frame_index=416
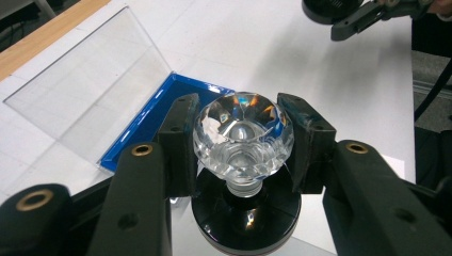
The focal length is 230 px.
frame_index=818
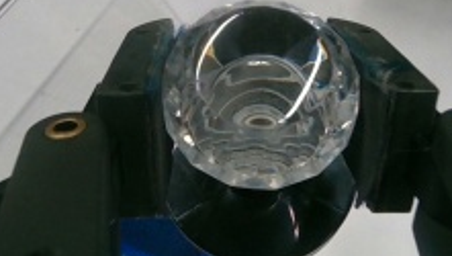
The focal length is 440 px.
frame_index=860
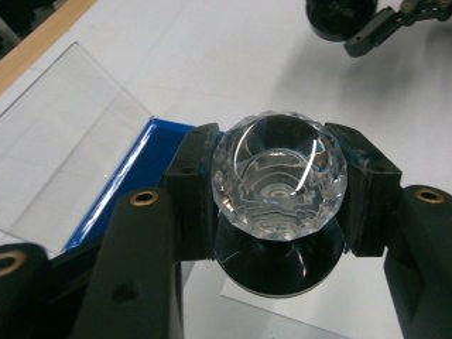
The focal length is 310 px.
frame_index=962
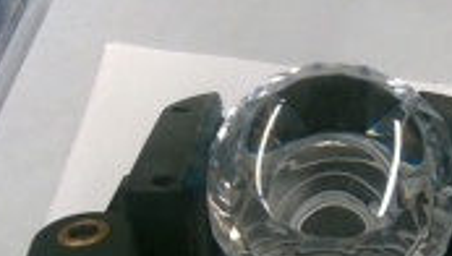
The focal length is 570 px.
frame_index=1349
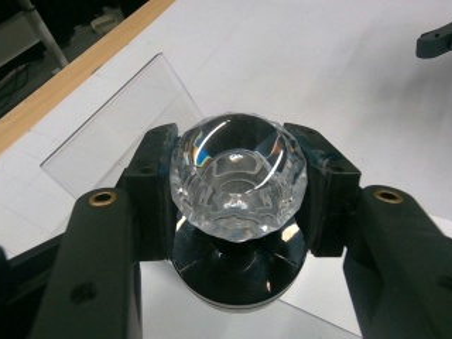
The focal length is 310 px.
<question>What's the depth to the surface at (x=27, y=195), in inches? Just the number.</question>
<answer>11.9</answer>
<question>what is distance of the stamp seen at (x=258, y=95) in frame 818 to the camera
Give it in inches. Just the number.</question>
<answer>3.8</answer>
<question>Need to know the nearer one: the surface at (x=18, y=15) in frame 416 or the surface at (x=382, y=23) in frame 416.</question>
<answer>surface at (x=382, y=23) in frame 416</answer>
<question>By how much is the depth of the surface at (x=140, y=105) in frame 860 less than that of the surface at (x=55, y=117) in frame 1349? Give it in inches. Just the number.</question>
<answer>2.0</answer>
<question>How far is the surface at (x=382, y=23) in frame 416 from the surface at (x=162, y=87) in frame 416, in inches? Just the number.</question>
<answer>13.3</answer>
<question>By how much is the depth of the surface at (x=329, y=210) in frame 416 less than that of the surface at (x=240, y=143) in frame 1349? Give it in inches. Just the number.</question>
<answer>0.9</answer>
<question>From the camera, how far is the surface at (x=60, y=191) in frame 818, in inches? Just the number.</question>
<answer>2.5</answer>
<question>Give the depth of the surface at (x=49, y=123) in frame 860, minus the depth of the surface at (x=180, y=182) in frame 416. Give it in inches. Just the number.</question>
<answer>5.7</answer>
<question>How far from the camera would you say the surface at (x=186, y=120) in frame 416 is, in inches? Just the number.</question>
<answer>3.5</answer>
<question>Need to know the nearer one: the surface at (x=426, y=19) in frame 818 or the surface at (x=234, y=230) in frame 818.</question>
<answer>surface at (x=234, y=230) in frame 818</answer>
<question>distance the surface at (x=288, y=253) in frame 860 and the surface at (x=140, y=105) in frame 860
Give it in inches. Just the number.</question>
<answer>10.5</answer>
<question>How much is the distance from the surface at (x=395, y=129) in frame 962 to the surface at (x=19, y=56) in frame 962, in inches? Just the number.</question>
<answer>4.6</answer>
